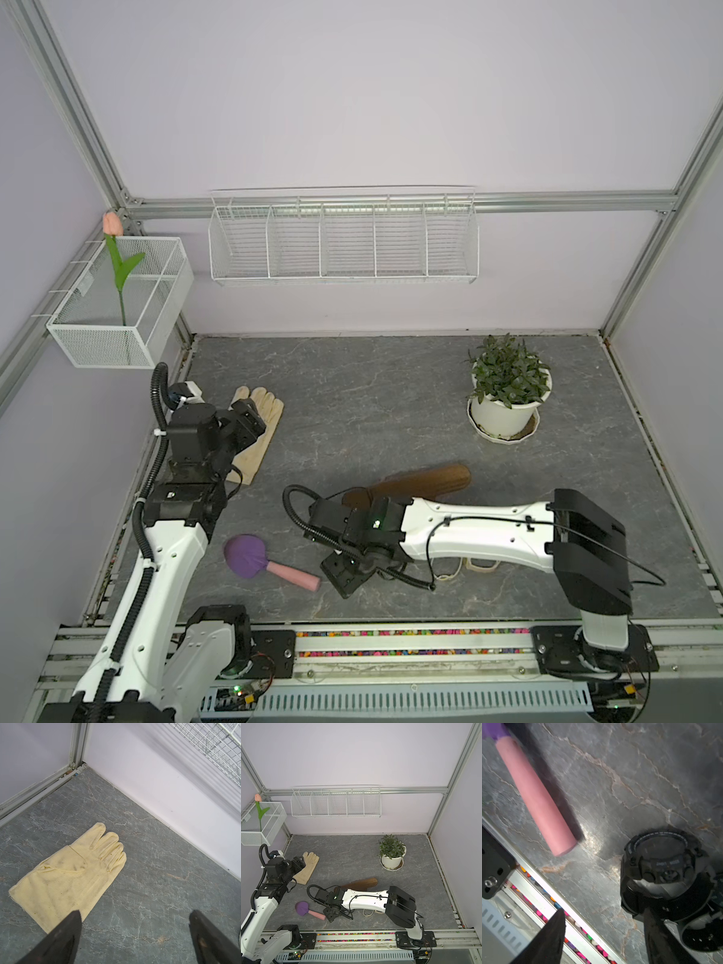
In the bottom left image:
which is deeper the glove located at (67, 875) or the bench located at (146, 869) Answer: the bench
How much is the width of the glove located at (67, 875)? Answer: About 13.5cm.
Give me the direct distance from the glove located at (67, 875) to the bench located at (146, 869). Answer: Roughly 21.4cm in a straight line.
